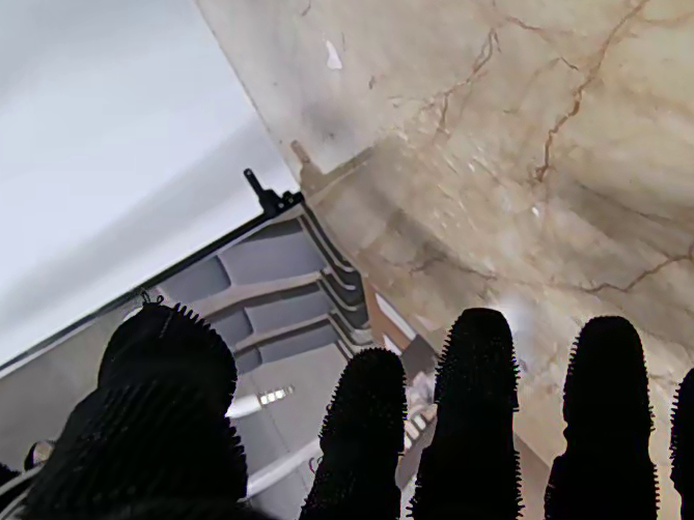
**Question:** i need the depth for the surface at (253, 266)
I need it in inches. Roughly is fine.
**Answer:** Roughly 39 in.

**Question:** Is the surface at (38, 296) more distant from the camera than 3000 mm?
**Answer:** no

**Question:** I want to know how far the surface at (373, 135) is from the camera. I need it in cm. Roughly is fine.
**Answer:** 41 cm or so.

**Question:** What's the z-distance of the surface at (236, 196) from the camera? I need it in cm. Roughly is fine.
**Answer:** Looks like 164 cm.

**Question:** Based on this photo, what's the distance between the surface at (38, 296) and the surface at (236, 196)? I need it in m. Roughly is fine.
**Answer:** That's roughly 0.55 m.

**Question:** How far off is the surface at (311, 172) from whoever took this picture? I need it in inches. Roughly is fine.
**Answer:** It's roughly 29 in from the lens.

